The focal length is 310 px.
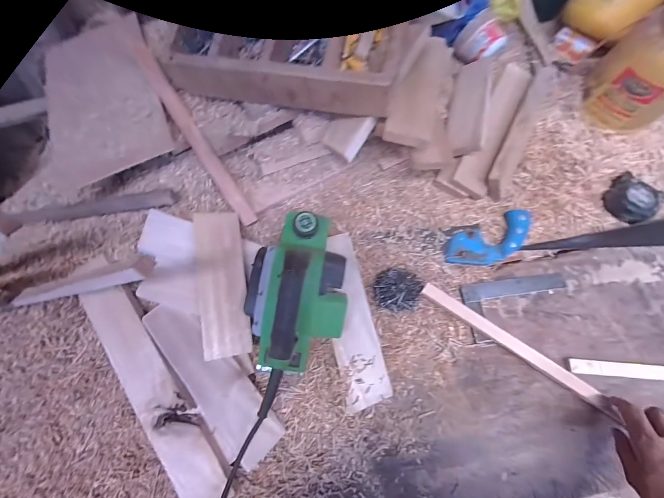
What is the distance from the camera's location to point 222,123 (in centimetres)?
55.8

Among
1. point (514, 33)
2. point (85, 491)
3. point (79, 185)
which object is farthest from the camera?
point (514, 33)

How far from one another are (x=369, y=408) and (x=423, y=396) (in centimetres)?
9.1

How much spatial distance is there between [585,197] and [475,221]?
235 millimetres

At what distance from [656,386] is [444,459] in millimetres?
369

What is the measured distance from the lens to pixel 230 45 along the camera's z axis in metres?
0.503

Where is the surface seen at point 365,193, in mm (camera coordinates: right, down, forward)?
(66, -108, 597)

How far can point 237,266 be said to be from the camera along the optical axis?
0.512m

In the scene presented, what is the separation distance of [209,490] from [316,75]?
24.13 inches

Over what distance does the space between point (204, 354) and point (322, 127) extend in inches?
16.85

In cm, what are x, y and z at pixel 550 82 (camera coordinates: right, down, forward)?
(46.2, -35.3, 64.7)

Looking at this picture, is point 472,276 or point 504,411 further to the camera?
point 472,276

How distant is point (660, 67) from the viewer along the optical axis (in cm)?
50.6

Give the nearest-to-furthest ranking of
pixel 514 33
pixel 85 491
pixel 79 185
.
1. pixel 85 491
2. pixel 79 185
3. pixel 514 33

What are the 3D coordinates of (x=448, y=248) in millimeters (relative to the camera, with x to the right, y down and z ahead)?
(220, -1, 577)

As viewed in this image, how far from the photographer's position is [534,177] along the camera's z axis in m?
0.622

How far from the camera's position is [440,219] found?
592mm

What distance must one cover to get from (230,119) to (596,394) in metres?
0.758

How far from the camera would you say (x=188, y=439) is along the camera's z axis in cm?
44.6

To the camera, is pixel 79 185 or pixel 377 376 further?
pixel 79 185

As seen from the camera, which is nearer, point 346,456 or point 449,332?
point 346,456

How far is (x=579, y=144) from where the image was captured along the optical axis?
2.070 ft

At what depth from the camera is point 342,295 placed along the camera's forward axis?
47.1cm
